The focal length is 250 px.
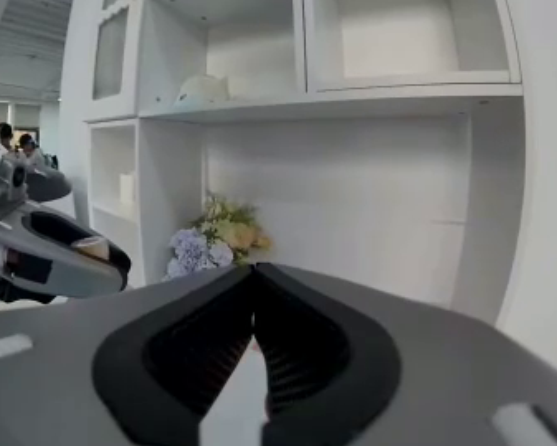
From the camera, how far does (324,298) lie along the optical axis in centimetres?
9.0

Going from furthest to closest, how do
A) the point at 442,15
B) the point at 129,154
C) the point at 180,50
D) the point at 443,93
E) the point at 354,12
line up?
the point at 129,154 → the point at 180,50 → the point at 354,12 → the point at 442,15 → the point at 443,93

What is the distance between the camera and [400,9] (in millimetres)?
386

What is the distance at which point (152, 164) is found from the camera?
553 millimetres

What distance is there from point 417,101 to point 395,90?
50 mm

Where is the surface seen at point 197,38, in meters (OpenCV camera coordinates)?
(-0.235, -0.523, 0.563)

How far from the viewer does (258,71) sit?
0.568 metres

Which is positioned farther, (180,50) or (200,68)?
(200,68)

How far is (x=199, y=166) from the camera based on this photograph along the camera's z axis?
698 millimetres

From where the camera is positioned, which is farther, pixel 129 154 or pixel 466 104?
pixel 129 154

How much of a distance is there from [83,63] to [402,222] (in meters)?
1.679

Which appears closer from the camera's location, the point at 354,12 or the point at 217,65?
the point at 354,12

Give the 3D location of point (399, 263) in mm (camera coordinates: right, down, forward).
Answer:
(276, 102, 572)

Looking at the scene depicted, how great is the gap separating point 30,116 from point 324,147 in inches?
291.80

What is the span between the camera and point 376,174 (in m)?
0.542

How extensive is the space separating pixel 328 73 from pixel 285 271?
0.361m

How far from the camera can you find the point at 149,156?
0.537m

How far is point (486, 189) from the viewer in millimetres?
365

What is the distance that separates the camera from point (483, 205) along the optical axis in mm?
384

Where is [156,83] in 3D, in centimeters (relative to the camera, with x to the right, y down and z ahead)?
(-30.1, -32.7, 49.5)

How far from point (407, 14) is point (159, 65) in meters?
0.606

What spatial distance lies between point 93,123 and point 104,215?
298 millimetres

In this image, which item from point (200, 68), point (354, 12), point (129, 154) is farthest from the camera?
point (129, 154)
